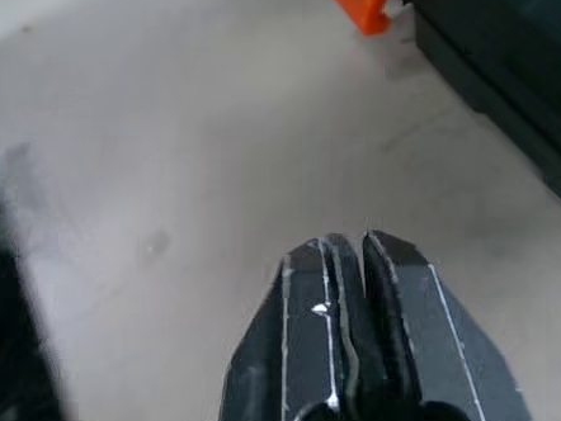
Q: Tell me the distance between the camera and the spot at pixel <348, 351>. Give it in millimeters. Roughly is fine.
A: 65
Q: Estimate the depth separation of the spot at pixel <147, 316> relative to the spot at pixel <345, 341>. Give it in millimeters. Roughly is fine.
A: 116
Q: Taking depth into account, what's the distance between the spot at pixel <126, 197> and the spot at pixel <348, 351>, in millimeters? Roughly is fine.
A: 154
Q: Give the 3D distance separating the spot at pixel <147, 316> and the spot at pixel <178, 142>. Give it in millimeters. Roughly is fine.
A: 70
Q: How far away from the viewer does the spot at pixel <126, 197> sit, in millimeters? Roughly is fine.
A: 200
